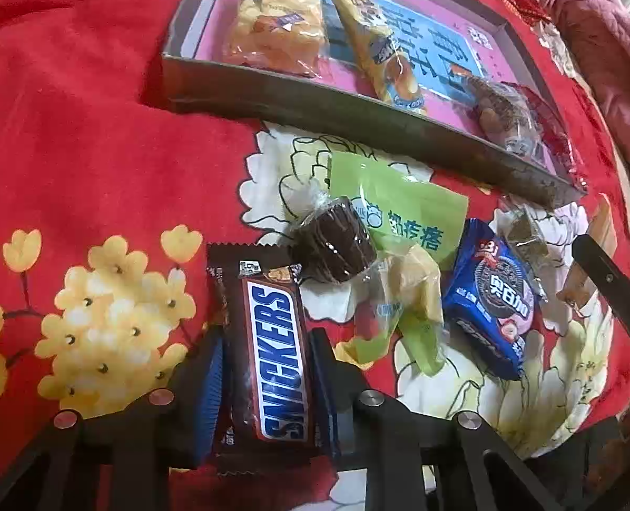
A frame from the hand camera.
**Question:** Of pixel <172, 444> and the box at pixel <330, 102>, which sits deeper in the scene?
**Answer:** box at pixel <330, 102>

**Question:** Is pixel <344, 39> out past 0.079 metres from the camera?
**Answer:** yes

